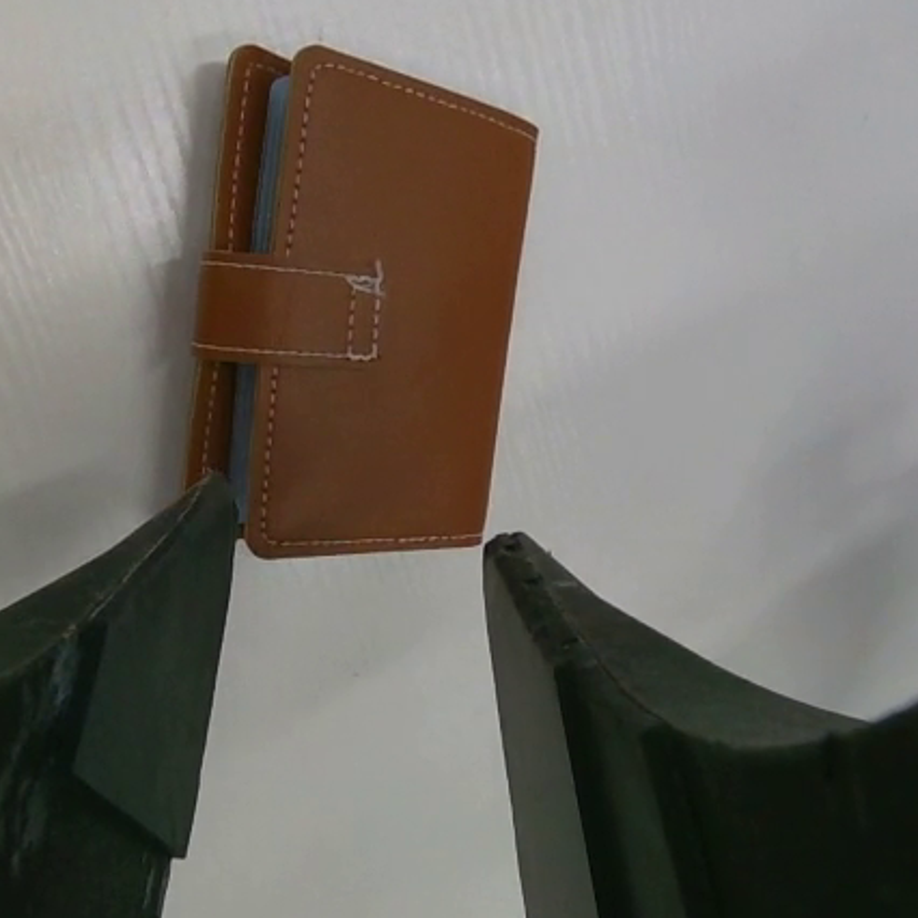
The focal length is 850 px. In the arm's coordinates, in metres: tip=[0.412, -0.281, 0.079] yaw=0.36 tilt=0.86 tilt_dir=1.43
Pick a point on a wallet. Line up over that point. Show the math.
Wallet: pixel (360, 261)
Where the gripper would land: (287, 515)
Offset right in the picture ~ 0.017 m
Offset up in the picture ~ 0.053 m
Picture right, in the arm's axes = (cos(yaw), sin(yaw)) = (cos(0.36), sin(0.36)) = (0.936, 0.352)
Picture up, in the arm's axes = (-sin(yaw), cos(yaw)) = (-0.352, 0.936)
Move = offset right * picture right + offset up * picture up = 0.017 * (0.936, 0.352) + 0.053 * (-0.352, 0.936) = (-0.003, 0.056) m
New position = tip + move = (0.412, -0.281) + (-0.003, 0.056) = (0.409, -0.225) m
Length of the move = sqrt((-0.003)**2 + 0.056**2) = 0.056 m
Lined up already (within 0.02 m)? 0.056 >= 0.02, so no
